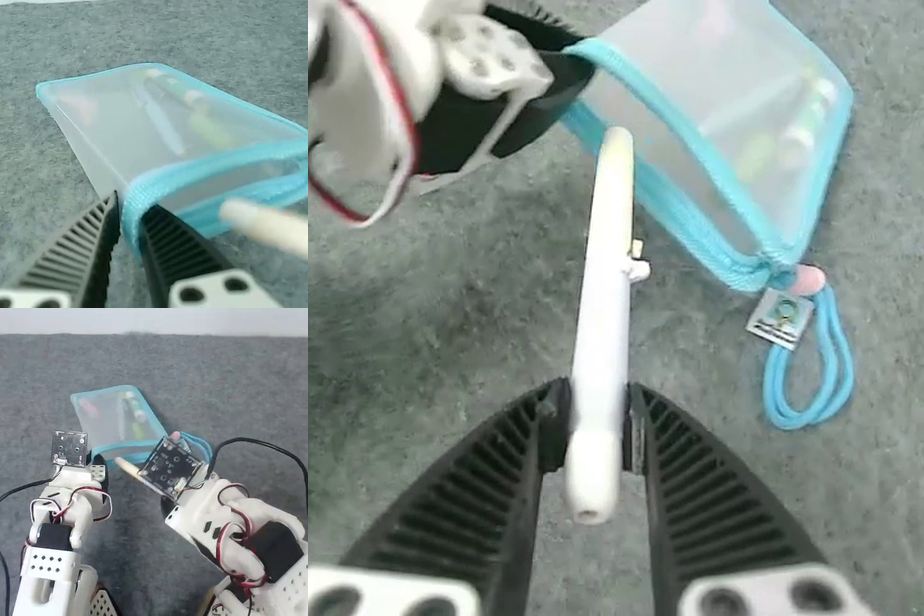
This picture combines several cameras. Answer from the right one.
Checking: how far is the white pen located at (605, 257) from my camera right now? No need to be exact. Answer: 169 millimeters
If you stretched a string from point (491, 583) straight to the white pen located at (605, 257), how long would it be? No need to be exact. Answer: 104 millimeters
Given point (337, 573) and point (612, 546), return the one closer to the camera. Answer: point (337, 573)
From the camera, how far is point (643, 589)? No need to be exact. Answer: 271 millimeters
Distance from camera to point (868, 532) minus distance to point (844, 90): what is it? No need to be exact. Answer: -62 millimeters
